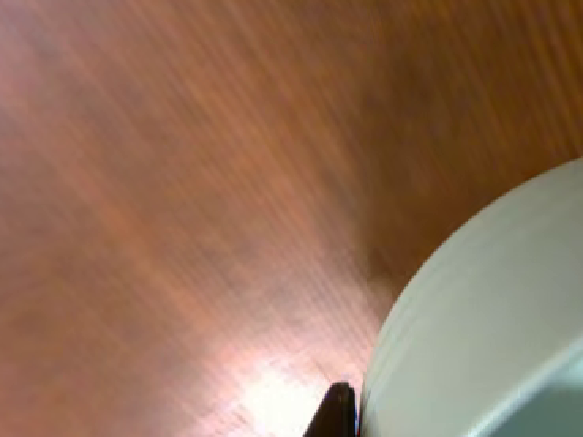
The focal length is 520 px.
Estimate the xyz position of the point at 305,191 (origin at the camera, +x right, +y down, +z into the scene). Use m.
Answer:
(0.003, -0.005, 0.099)

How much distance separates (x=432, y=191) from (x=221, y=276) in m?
0.047

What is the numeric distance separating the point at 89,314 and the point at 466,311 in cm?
8.4

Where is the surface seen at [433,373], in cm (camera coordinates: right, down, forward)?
(1.9, 2.1, 6.8)

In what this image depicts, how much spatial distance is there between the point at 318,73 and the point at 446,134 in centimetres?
2.5

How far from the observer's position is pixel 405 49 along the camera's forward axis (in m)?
0.085

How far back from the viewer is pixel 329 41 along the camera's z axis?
8.7 cm

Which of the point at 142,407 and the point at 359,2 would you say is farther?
the point at 142,407

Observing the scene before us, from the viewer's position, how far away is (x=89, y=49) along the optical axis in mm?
93

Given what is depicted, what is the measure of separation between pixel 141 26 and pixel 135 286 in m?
0.053

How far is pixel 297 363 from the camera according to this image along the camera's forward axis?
0.387 ft

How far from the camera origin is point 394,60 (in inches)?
3.40

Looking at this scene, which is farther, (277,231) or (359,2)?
(277,231)

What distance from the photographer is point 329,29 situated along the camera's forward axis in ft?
0.282

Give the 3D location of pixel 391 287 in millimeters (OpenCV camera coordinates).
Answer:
(21, 15, 106)

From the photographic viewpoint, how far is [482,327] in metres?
0.066

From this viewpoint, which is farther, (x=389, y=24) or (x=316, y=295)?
(x=316, y=295)

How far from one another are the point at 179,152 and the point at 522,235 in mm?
63

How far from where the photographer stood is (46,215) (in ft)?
0.357

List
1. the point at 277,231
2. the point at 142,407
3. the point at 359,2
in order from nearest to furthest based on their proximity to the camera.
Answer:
the point at 359,2 → the point at 277,231 → the point at 142,407

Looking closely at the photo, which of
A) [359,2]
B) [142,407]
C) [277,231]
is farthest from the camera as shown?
[142,407]

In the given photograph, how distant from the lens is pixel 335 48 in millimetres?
87

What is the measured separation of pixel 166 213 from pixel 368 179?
40 mm
